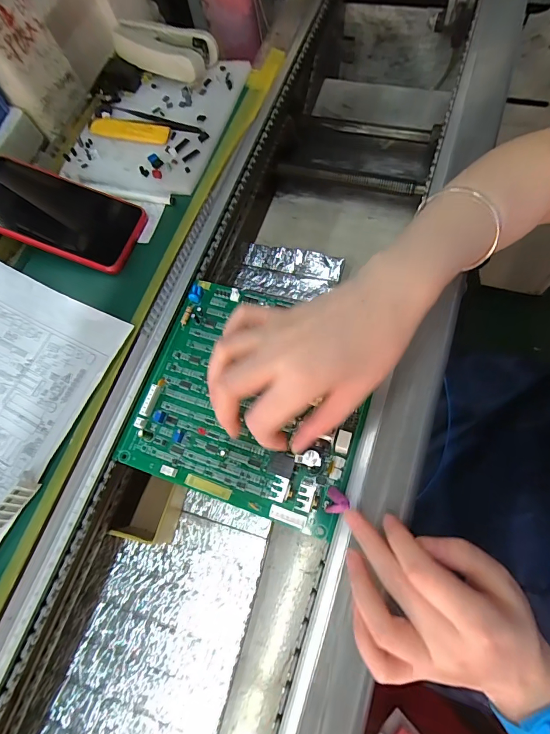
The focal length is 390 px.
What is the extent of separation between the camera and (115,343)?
0.34 m

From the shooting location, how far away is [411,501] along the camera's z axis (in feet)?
0.91

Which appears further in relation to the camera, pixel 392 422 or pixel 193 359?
pixel 193 359

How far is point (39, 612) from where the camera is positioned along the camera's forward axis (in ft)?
0.96

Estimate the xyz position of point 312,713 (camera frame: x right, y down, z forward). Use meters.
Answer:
(0.023, 0.213, 0.240)

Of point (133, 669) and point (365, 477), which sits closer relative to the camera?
point (365, 477)

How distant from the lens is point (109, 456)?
325mm

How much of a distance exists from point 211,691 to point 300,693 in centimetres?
13.7

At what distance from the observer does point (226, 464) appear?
311 millimetres

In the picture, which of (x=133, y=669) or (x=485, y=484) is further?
(x=485, y=484)

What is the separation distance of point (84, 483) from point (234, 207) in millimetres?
294

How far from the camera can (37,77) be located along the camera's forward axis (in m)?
0.41

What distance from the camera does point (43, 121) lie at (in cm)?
43.7

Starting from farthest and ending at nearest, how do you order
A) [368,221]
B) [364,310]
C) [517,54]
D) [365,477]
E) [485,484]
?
1. [517,54]
2. [368,221]
3. [485,484]
4. [365,477]
5. [364,310]

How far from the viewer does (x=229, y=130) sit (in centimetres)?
40.8

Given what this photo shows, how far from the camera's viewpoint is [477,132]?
1.244 ft

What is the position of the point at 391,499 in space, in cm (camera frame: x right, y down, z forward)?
(8.4, 9.5, 28.1)

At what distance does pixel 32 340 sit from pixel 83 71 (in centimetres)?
34.0

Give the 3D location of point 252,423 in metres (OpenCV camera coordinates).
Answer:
(-0.013, 0.033, 0.229)

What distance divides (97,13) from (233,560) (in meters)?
0.63

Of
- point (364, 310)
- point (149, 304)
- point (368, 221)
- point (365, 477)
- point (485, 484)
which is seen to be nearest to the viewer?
point (364, 310)

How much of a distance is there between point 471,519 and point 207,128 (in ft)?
1.58

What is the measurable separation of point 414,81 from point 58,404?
722 mm
